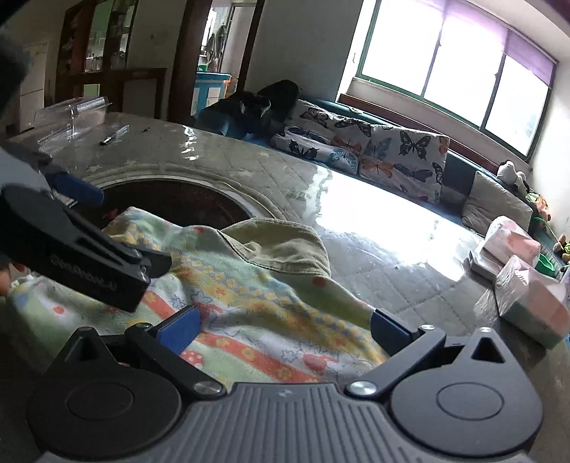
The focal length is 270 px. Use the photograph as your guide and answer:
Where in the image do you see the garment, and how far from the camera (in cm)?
(249,291), 17.1 cm

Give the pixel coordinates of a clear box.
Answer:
[71, 114]

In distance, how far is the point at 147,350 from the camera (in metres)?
0.069

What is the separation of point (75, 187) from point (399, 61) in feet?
9.205

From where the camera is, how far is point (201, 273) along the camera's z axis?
17.1 cm

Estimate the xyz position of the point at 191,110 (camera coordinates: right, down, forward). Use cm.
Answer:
(-110.4, -162.2, 269.9)

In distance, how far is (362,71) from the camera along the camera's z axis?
6.935ft

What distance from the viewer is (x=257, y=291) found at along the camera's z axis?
0.174m

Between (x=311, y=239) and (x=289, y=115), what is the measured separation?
5.674ft

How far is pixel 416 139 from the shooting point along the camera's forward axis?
4.876 ft

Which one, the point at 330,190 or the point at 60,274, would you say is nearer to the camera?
the point at 60,274

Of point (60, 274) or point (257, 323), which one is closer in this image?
point (60, 274)

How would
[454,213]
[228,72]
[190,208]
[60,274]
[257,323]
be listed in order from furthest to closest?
1. [228,72]
2. [454,213]
3. [190,208]
4. [257,323]
5. [60,274]

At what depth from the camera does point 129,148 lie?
0.375m

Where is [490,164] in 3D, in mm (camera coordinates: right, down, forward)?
(1737, -701, 1649)

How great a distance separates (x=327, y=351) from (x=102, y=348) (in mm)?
121

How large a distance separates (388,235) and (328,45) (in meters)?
1.931

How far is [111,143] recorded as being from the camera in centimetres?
38.2

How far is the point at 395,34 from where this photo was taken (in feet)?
5.865
